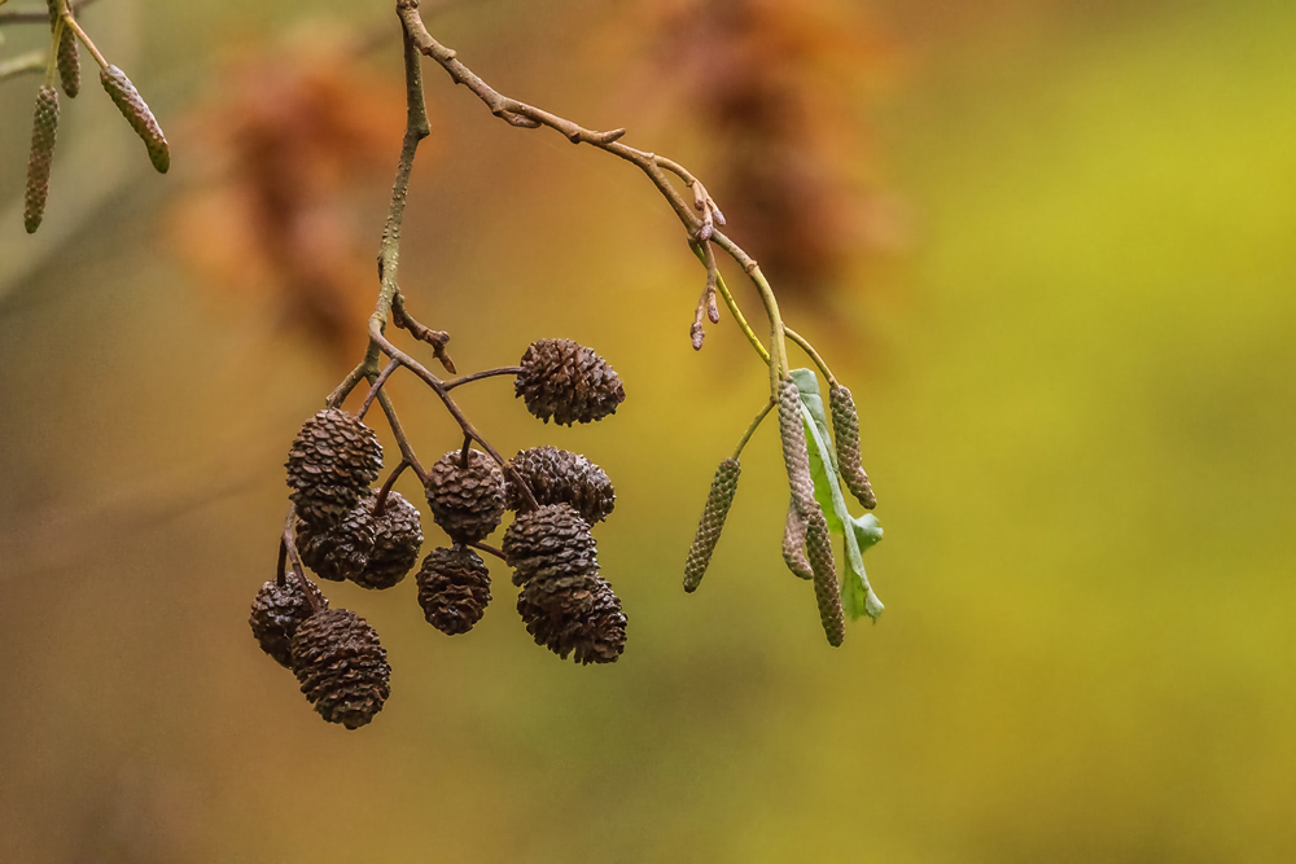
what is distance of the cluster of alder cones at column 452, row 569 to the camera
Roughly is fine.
0.23 meters
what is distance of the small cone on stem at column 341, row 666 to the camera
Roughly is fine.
0.23 meters
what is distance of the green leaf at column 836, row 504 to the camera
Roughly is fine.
0.23 meters
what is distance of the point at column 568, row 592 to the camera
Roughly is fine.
0.23 meters
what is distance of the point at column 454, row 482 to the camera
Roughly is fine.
0.23 meters
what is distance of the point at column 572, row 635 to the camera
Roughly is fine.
0.23 meters
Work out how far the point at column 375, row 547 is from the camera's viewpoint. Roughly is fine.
0.23 meters
